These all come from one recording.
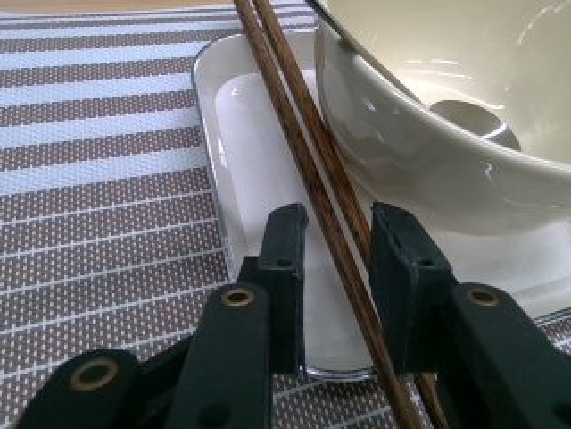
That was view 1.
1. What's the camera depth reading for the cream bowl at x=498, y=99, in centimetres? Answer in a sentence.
The cream bowl at x=498, y=99 sits about 16.9 cm away.
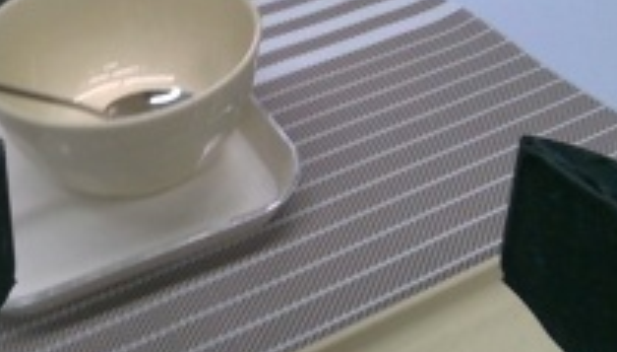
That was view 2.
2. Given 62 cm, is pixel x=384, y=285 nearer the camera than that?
Yes.
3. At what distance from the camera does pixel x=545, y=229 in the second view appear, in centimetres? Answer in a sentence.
The camera is 9.4 cm from pixel x=545, y=229 in the second view.
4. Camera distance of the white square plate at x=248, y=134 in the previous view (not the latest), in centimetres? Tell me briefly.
16.5 cm or so.
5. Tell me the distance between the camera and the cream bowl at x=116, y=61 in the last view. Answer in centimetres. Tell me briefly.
Close to 30.6 cm.
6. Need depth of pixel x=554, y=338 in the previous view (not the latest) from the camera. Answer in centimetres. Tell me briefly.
About 13.1 cm.
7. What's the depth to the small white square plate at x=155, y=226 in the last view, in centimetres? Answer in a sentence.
Its depth is about 26.8 cm.
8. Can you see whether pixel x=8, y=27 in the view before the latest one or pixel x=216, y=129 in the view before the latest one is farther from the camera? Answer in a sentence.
It's pixel x=8, y=27 in the view before the latest one.
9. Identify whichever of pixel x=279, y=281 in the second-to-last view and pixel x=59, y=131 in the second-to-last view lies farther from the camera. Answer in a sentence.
The farther one is pixel x=59, y=131 in the second-to-last view.
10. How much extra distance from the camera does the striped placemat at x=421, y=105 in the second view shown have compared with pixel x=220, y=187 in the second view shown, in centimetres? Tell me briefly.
Around 5.0 cm deeper.
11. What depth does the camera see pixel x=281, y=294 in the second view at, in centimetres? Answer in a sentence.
It's roughly 25.1 cm from the lens.
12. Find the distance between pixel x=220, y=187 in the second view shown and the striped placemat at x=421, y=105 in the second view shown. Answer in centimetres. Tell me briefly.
~11.5 cm
